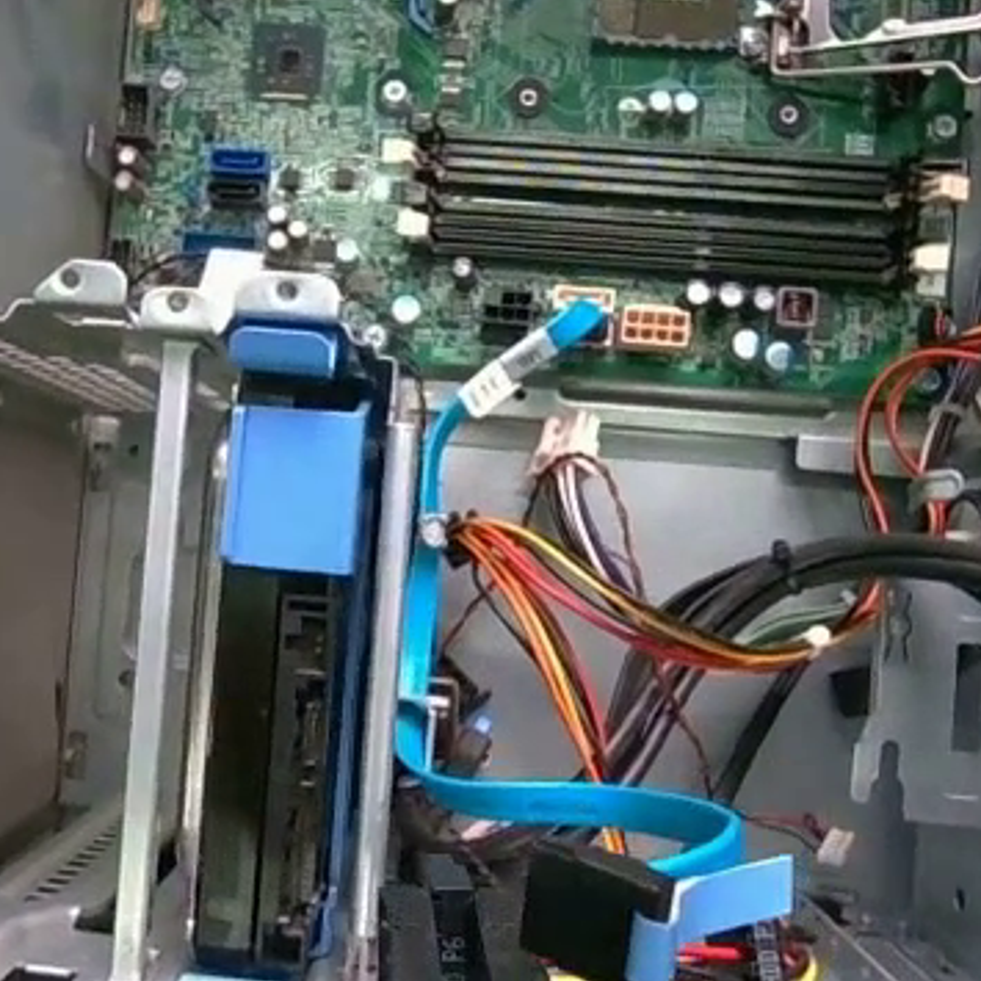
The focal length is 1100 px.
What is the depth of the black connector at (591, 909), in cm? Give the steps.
Physical span: about 1.4 cm
Opposite edges: (572, 970), (609, 854)
Span in the image = sqrt((609 - 572)^2 + (970 - 854)^2) = 122 px
Distance from the camera = focal length * physical span / span in the image = 1100 * 1.4 / 122 = 12.6 cm
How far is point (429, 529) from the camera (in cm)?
25.8
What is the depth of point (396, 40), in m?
0.326
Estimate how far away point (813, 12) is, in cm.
31.0
